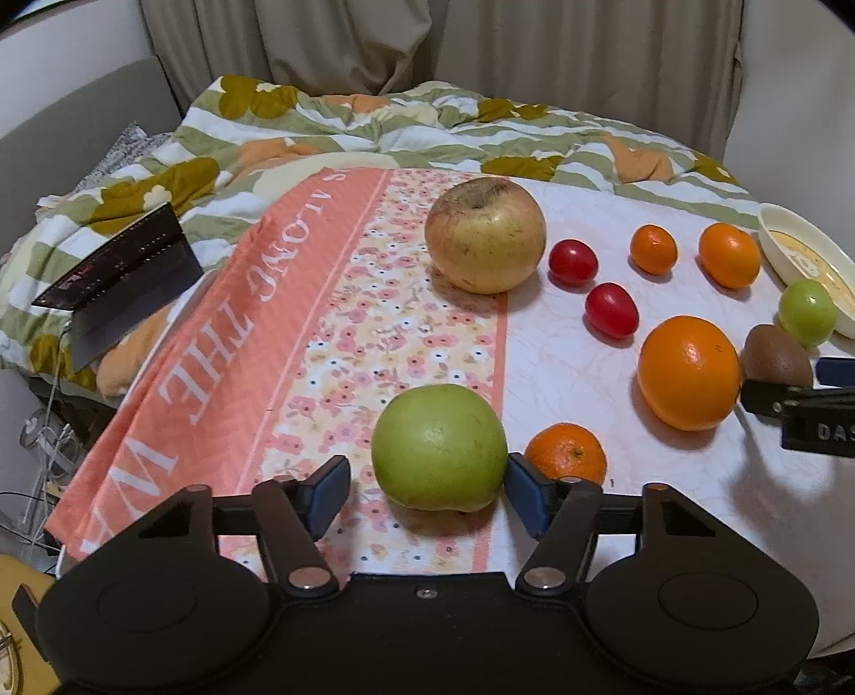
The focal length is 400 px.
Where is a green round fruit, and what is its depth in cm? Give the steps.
Pixel: (437, 442)
Opposite edges: (372, 445), (507, 449)
Apparent span = √((507 - 372)² + (449 - 445)²) = 135 px
Physical span ≈ 4.8 cm
Depth = focal length · physical span / apparent span = 400 · 4.8 / 135 = 14.2 cm
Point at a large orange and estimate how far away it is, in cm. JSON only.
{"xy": [690, 377], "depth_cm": 15.2}
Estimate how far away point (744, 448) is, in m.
0.169
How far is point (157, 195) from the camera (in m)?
0.679
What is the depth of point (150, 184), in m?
0.675
